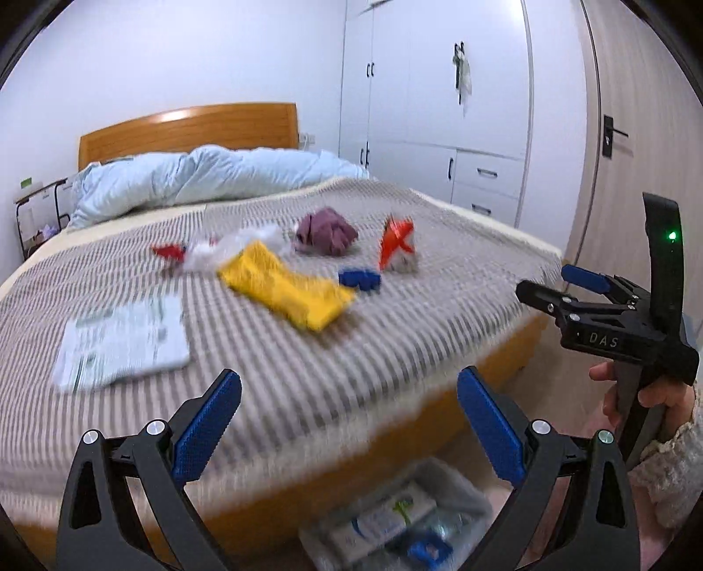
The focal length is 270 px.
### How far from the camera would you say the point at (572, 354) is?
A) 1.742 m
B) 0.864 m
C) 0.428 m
B)

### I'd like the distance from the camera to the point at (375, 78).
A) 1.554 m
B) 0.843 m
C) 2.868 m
A)

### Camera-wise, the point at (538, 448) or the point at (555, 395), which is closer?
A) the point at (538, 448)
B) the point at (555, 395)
A)

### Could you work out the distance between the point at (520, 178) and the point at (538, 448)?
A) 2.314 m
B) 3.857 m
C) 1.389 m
C)

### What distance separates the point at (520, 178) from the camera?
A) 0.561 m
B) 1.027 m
B)

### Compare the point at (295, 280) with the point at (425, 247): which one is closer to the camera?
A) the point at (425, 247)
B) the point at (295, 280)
B)

